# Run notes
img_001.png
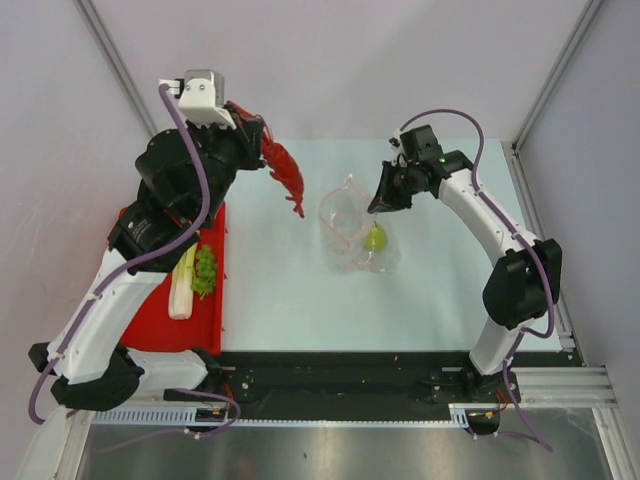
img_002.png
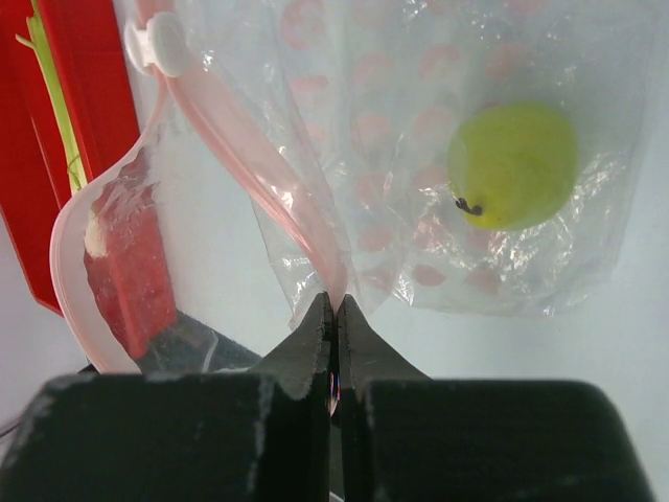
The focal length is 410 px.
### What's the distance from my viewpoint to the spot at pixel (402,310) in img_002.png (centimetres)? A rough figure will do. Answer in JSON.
{"value_cm": 38}

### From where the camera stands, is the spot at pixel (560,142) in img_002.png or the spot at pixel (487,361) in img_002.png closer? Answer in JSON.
{"value": "spot at pixel (560,142) in img_002.png"}

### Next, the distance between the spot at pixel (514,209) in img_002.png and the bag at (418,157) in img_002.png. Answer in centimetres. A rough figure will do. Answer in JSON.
{"value_cm": 8}

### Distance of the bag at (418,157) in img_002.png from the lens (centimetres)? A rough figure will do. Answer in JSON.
{"value_cm": 32}

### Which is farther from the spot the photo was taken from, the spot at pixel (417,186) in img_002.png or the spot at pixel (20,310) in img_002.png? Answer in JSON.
{"value": "spot at pixel (20,310) in img_002.png"}

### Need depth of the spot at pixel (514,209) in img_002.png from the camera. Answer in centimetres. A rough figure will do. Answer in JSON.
{"value_cm": 29}

